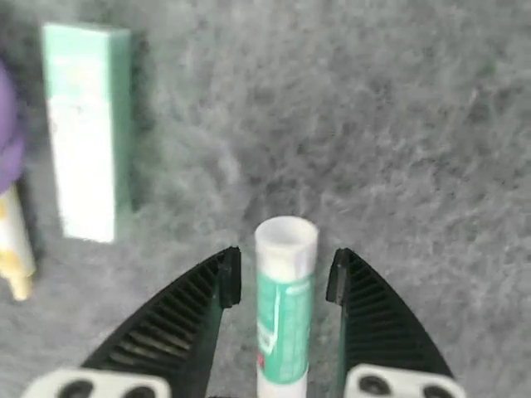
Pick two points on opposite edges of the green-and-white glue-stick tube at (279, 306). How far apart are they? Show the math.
Actual size ≈ 1.9 cm
Edge pixels: (257, 306), (311, 306)
Size in the image = 311 − 257 = 54 px
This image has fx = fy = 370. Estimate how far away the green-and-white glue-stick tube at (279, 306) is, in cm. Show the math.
Depth = focal length × actual size ÷ size in the image = 370 × 1.9 ÷ 54 = 13.0 cm
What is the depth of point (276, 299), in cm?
12.6
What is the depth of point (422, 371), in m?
0.080
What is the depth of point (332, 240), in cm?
13.5
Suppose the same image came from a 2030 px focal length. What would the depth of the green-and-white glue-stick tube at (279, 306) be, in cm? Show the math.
Depth = focal length × actual size ÷ size in the image = 2030 × 1.9 ÷ 54 = 71.4 cm
